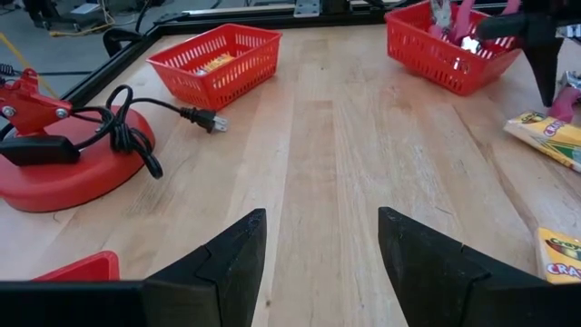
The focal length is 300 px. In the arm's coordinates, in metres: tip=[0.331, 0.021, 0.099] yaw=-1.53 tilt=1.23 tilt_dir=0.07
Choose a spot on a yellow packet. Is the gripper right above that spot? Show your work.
Yellow packet: at (554, 136)
Where the gripper would land: below the image
Error right in the image: about 0.220 m
Error up in the image: about 0.149 m
Image right, in the arm's axes = (cos(yaw), sin(yaw)) = (cos(-1.53), sin(-1.53)) = (0.041, -0.999)
Image up, in the arm's axes = (-sin(yaw), cos(yaw)) = (0.999, 0.041)
Move = error right * image right + error up * image up = 0.220 * (0.041, -0.999) + 0.149 * (0.999, 0.041) = (0.158, -0.214) m
Goal = tip + move = (0.331, 0.021) + (0.158, -0.214) = (0.489, -0.193) m
Length of the move = sqrt(0.158^2 + (-0.214)^2) = 0.266 m
Lined up (within 0.02 m)? 0.266 >= 0.02, so no
